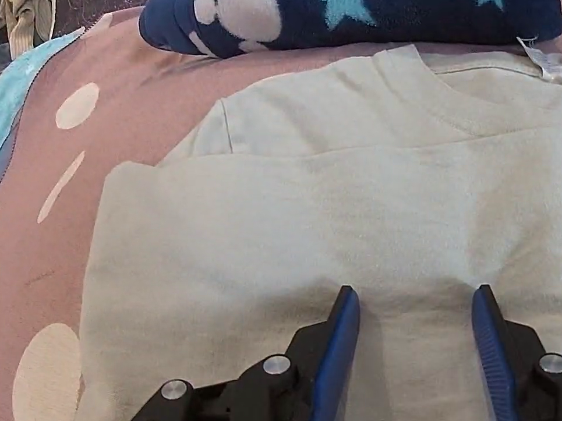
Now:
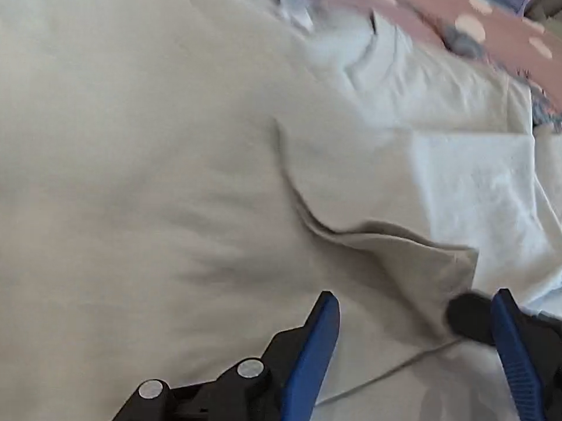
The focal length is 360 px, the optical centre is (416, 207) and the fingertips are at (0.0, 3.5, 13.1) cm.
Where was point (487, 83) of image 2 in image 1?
out of view
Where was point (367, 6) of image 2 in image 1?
out of view
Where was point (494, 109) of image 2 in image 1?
out of view
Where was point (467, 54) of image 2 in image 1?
out of view
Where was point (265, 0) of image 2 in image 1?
[525, 70]
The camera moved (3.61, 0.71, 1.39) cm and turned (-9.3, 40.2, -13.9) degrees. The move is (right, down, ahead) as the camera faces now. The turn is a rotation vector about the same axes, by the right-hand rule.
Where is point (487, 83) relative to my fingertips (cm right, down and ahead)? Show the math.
In image 1: out of view, so can't triangulate
Depth ~ 28.6 cm
Right of the camera ~ 6.0 cm
Down from the camera ~ -10.5 cm
Offset = (right, down, depth) - fingertips = (6.0, -10.5, 28.6) - (0.0, 3.5, 13.1) = (6.0, -14.0, 15.5) cm
If I closed now, would that point be between the fingertips? no
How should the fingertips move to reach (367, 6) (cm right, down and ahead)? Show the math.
In image 1: out of view, so can't triangulate
Depth ~ 26.4 cm
Right of the camera ~ -4.1 cm
Down from the camera ~ -16.8 cm
Offset = (right, down, depth) - fingertips = (-4.1, -16.8, 26.4) - (0.0, 3.5, 13.1) = (-4.1, -20.3, 13.3) cm
If I closed now, would that point be between the fingertips? no
